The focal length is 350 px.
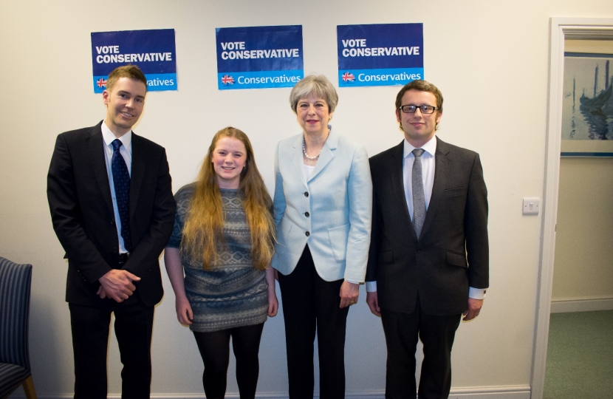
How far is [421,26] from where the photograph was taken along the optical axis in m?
2.15

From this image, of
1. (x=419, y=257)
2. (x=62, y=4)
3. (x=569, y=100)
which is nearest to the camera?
(x=419, y=257)

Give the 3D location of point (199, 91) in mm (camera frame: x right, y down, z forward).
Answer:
(-680, -680, 2193)

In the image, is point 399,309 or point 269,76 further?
point 269,76

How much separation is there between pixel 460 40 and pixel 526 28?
1.37 feet

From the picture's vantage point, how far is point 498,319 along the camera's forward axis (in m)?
2.31

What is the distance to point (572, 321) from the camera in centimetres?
338

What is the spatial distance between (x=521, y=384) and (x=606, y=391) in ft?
1.86

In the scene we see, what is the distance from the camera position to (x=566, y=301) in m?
3.57

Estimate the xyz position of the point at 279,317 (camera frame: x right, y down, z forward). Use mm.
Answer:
(-180, 787, 2314)

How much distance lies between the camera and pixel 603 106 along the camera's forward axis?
133 inches

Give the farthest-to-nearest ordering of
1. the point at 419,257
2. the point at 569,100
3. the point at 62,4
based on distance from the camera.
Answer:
1. the point at 569,100
2. the point at 62,4
3. the point at 419,257

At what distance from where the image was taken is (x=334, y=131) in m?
1.75

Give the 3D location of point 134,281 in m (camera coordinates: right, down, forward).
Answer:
(-0.78, 0.37, 1.57)

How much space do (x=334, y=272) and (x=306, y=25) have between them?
1.51 m

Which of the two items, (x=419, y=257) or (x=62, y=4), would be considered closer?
(x=419, y=257)

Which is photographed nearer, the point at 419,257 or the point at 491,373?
the point at 419,257

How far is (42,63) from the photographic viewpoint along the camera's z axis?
219 cm

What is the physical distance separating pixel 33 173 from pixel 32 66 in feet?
2.20

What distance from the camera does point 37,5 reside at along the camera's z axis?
215 centimetres

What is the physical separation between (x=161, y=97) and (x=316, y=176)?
1.22 m

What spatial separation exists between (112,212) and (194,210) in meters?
0.34

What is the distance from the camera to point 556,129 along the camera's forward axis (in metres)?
2.19
